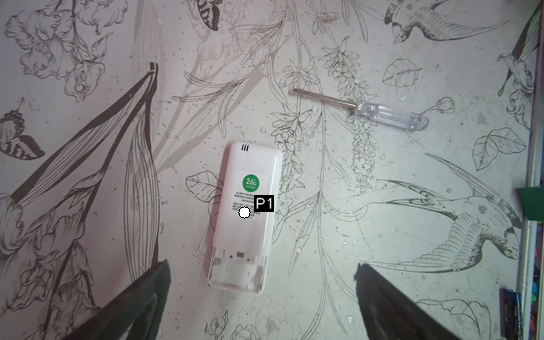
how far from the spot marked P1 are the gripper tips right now About 86 mm.
